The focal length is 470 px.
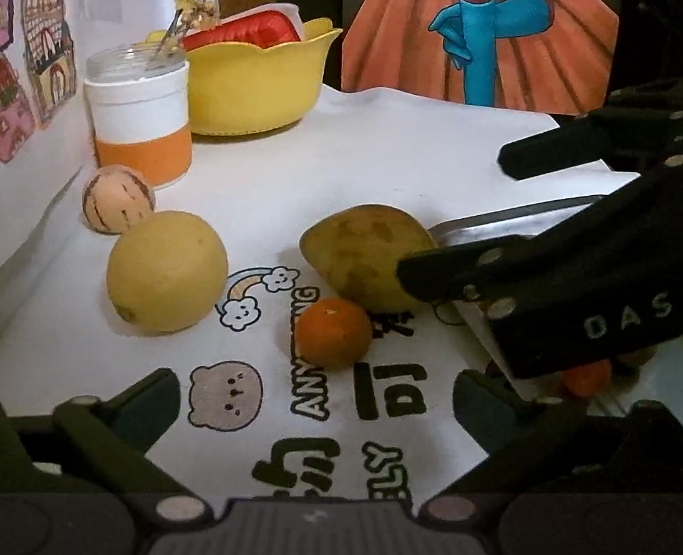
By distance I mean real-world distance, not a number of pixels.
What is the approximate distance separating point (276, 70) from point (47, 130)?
0.200 metres

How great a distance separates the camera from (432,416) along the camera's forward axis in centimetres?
18.1

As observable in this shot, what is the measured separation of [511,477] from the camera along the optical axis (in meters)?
0.068

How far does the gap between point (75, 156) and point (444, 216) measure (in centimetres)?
27.1

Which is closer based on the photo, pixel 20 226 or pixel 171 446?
pixel 171 446

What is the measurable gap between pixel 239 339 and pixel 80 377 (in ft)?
0.258

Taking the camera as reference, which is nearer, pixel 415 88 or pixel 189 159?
pixel 189 159

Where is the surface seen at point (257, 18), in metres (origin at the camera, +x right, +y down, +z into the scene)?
(-0.074, -0.235, 0.367)

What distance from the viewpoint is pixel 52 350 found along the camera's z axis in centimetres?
19.4

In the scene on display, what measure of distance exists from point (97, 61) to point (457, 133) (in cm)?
35.4

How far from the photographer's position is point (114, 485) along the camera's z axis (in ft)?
0.210

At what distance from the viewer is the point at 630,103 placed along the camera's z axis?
0.157 meters

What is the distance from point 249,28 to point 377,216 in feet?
0.900

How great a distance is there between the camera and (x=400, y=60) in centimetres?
76.6

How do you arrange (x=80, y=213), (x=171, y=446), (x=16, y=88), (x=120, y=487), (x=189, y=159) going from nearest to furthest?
(x=120, y=487)
(x=171, y=446)
(x=16, y=88)
(x=80, y=213)
(x=189, y=159)

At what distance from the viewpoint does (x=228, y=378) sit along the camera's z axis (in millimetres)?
194

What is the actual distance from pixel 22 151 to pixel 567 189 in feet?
1.315

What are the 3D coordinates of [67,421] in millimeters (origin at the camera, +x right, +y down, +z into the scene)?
(-56, 30, 80)

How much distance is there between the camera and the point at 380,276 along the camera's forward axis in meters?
0.200

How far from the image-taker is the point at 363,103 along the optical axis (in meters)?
0.524

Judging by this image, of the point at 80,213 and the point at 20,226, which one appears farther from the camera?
the point at 80,213

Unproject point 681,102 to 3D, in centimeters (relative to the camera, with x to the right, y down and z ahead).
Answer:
(12.7, -6.3, 12.8)

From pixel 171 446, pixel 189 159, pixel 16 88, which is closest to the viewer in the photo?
pixel 171 446
